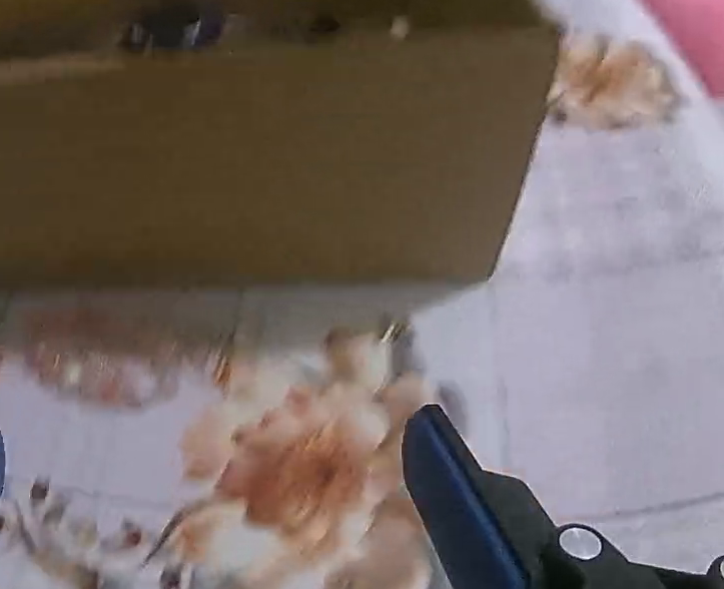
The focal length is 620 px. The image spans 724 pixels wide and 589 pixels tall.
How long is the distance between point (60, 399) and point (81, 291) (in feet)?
0.158

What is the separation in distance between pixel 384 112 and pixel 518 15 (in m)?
0.055

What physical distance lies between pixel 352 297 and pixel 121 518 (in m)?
0.116

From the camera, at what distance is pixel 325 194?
0.193 m

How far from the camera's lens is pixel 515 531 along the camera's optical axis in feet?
0.274

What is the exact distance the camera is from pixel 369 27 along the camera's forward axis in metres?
0.343

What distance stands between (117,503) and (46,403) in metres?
0.049

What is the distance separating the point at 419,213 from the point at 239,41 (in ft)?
0.621

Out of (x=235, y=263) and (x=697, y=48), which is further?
(x=697, y=48)

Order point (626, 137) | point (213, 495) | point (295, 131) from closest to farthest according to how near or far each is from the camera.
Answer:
1. point (295, 131)
2. point (213, 495)
3. point (626, 137)

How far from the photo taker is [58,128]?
155mm

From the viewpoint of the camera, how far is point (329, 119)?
6.54 inches

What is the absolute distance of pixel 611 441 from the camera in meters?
0.201

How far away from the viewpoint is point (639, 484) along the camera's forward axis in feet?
0.625

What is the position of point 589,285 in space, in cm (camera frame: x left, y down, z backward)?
(-9.3, -0.2, -23.8)

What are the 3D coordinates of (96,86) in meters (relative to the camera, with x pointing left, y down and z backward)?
(0.068, -0.055, -0.145)

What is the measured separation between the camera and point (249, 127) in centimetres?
16.5

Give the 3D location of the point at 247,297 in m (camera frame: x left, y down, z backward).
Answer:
(0.044, 0.001, -0.233)

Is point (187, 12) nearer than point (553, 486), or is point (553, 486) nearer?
point (553, 486)

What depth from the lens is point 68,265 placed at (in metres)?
0.213

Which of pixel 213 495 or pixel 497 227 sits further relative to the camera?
pixel 497 227

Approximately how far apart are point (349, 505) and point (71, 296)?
13.7 centimetres

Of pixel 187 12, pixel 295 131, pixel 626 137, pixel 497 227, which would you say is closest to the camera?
pixel 295 131
